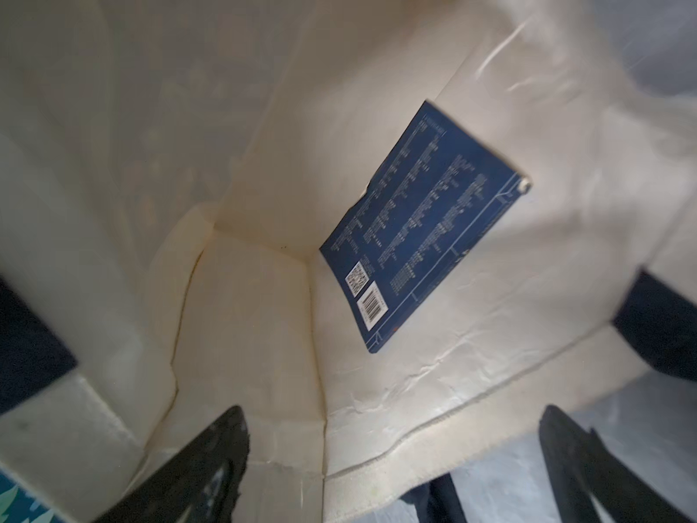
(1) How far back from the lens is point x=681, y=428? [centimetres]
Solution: Point x=681, y=428 is at a depth of 11.2 cm.
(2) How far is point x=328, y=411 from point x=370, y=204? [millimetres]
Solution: distance from point x=328, y=411 to point x=370, y=204 is roughly 167 mm
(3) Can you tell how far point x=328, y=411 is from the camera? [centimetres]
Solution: The camera is separated from point x=328, y=411 by 23.0 cm.
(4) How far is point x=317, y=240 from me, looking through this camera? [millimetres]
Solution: Relative to the camera, point x=317, y=240 sits at a depth of 316 mm.
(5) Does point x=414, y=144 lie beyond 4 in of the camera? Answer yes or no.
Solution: Yes
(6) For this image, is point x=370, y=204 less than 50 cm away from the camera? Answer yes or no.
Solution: Yes
